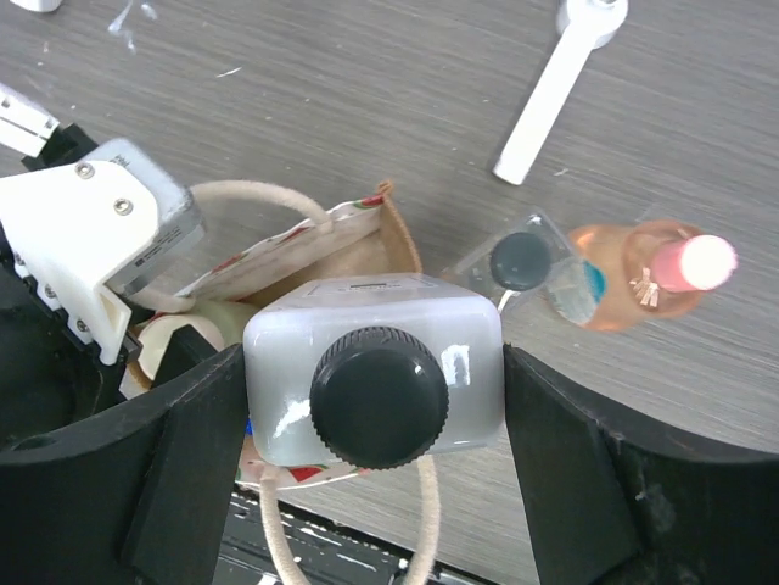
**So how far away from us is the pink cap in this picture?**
approximately 259 millimetres

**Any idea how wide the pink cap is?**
approximately 29 millimetres

